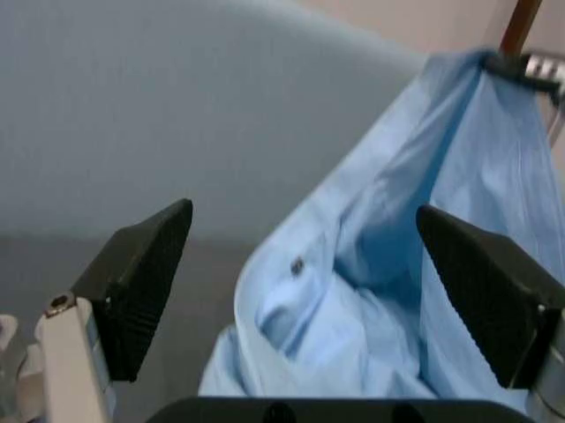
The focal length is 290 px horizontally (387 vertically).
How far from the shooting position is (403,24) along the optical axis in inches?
24.95

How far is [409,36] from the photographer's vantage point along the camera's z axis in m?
0.647

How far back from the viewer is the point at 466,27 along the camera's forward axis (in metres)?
0.682

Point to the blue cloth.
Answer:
[372, 292]
